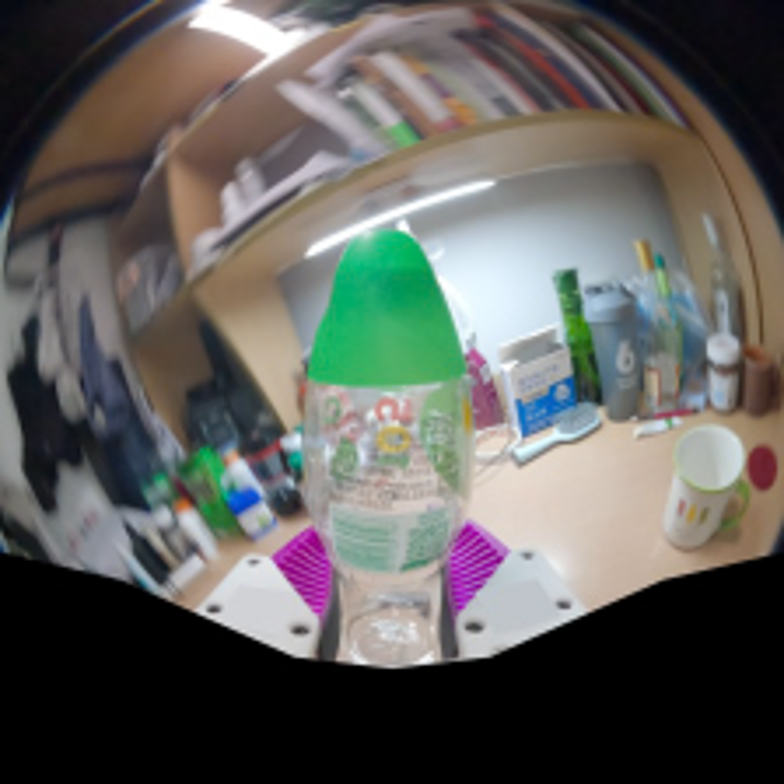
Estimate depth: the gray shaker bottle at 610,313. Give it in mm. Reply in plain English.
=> The camera is 342mm from the gray shaker bottle at 610,313.
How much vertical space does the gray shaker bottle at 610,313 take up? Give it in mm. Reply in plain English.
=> Its top is 210mm up.
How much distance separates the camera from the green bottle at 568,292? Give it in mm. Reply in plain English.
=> Somewhere near 438mm.
